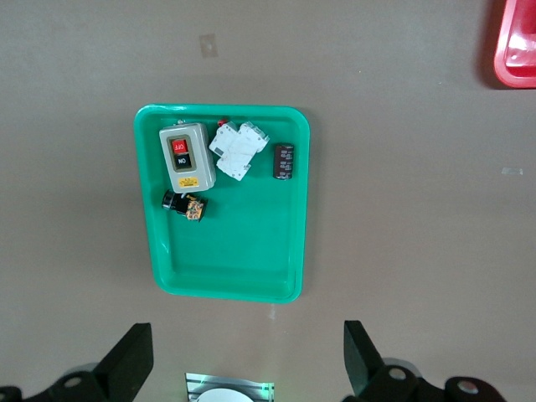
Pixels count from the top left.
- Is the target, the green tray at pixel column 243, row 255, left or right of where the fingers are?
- left
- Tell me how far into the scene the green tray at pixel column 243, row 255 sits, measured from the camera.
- 573 millimeters
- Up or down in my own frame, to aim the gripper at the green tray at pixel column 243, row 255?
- down
